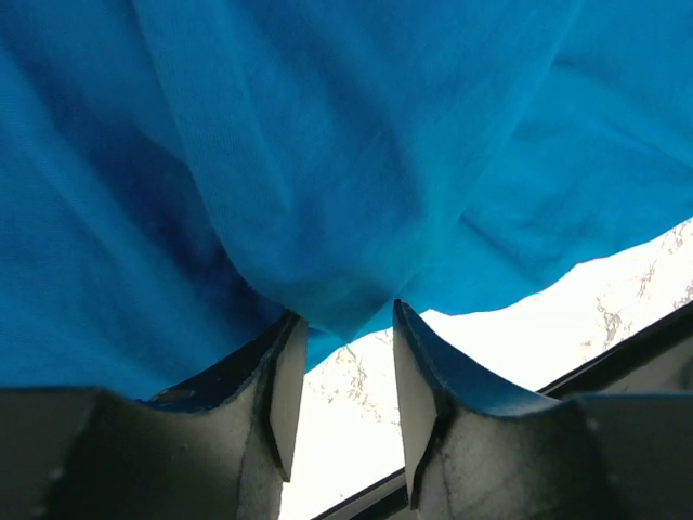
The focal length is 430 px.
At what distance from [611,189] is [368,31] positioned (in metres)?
0.149

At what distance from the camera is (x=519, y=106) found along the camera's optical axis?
0.135 m

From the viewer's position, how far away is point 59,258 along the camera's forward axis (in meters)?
0.125

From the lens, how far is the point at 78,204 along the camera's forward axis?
12.2 cm

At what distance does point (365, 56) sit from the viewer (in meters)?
0.119

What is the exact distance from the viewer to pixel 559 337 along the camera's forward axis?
0.253 metres

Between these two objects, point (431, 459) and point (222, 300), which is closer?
point (431, 459)

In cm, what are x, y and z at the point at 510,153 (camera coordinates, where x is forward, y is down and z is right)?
(16.8, -4.3, 6.3)

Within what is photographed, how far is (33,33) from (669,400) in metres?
0.141

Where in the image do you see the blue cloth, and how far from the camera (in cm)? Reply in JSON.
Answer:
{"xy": [324, 163], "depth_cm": 12.9}

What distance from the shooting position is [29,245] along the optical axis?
0.397 feet

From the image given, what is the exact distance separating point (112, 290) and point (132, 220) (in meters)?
0.023

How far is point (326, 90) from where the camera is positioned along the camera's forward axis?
12.3cm

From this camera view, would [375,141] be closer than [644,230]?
Yes

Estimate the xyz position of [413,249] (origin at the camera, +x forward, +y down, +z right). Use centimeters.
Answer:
(14.7, -0.4, 2.1)

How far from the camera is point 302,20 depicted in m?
0.115

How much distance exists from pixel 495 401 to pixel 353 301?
3.32 inches
